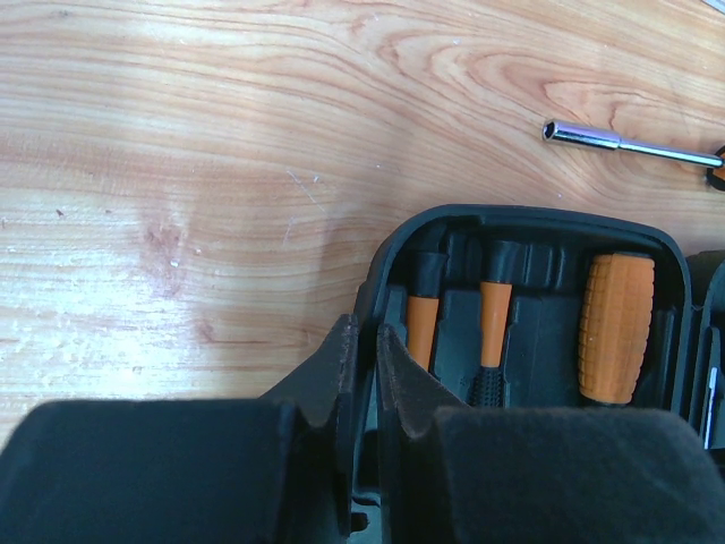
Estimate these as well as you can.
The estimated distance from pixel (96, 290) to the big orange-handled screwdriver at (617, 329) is 193 mm.
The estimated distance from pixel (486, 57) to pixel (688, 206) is 134 mm.
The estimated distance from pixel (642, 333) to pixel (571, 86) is 113 mm.
